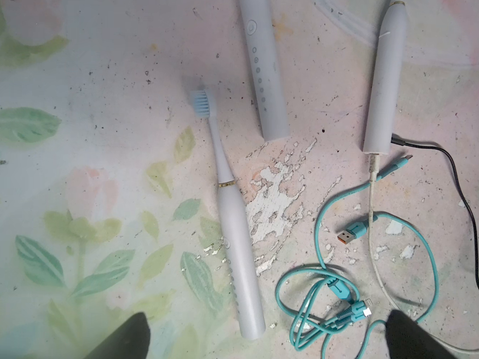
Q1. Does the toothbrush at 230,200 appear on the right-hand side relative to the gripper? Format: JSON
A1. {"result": false}

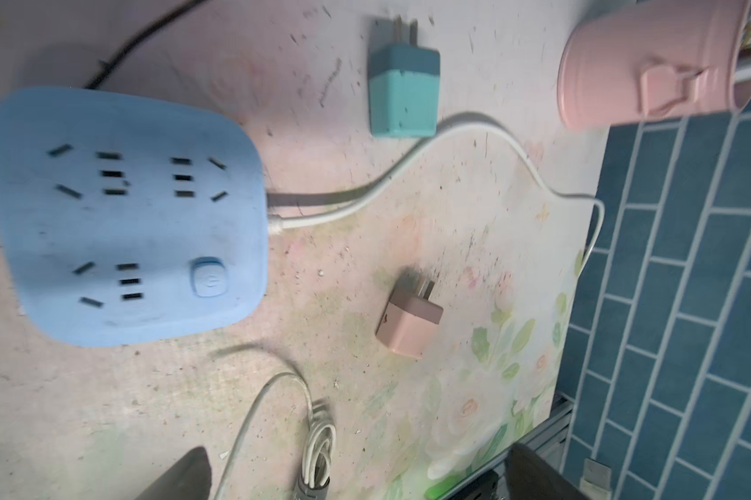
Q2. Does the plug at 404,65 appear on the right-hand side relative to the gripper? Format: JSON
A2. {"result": true}

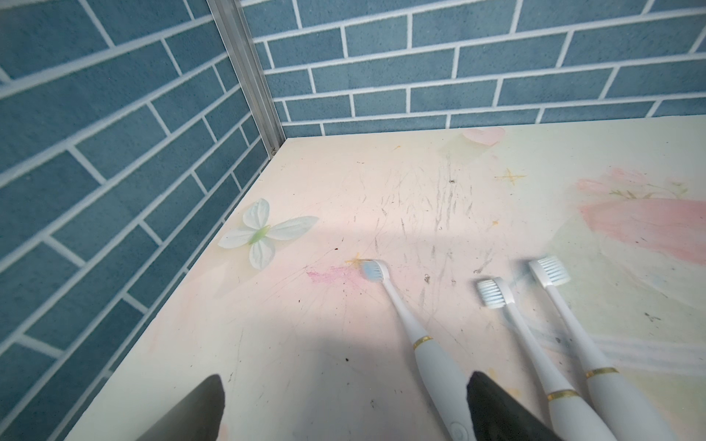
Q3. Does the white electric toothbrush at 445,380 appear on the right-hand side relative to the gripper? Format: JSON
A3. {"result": true}

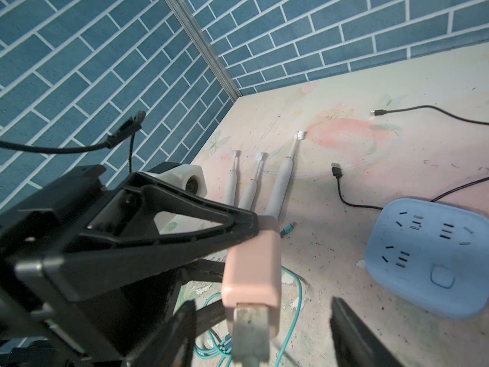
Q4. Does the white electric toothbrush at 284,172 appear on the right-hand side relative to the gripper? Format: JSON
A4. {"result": true}

